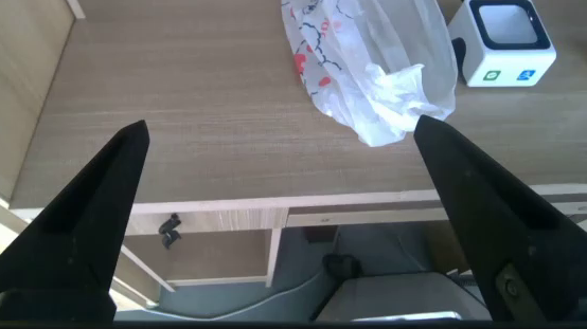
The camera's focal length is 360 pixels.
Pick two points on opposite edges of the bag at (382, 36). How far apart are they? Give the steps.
Physical size ≈ 20.9 cm
Edges: (296, 62), (443, 18)
Apparent size = √((443 - 296)² + (62 - 18)²) = 153 px
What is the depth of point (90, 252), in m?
0.087
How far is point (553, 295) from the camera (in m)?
0.070
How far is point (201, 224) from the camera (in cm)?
47.5
